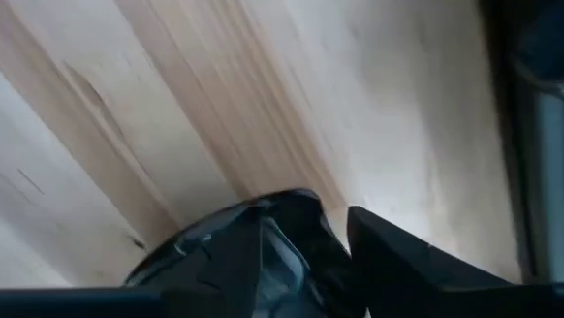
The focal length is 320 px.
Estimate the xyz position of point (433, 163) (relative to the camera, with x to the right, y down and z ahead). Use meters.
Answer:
(0.057, 0.002, 0.117)

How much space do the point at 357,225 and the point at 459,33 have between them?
6.7 centimetres

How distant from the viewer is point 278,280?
106 millimetres

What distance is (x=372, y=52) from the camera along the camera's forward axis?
0.322 ft

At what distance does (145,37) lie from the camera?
0.092m

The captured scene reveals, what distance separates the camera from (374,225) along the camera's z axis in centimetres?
8.7

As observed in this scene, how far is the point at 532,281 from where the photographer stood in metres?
0.140

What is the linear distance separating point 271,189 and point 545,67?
8.8 centimetres

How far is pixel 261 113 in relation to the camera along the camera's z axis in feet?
0.343

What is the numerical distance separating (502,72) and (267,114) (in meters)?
0.079

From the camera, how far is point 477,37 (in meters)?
0.098

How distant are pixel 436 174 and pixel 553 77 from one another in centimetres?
4.9

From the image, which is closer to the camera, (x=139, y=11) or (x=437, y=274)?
(x=437, y=274)

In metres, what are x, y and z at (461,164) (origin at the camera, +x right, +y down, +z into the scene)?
(0.068, 0.002, 0.118)

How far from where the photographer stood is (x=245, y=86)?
100 mm

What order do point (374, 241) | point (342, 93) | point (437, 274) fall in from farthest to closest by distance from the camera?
point (342, 93) > point (374, 241) > point (437, 274)

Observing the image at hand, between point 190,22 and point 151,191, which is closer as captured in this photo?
point 190,22

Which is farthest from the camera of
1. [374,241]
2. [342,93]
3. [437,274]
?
[342,93]

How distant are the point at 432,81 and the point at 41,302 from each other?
0.111 meters

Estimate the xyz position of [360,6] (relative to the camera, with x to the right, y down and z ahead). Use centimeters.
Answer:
(2.3, -4.5, 9.2)

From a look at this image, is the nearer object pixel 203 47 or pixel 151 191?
pixel 203 47

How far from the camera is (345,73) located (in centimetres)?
10.0

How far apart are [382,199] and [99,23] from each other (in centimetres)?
11.2
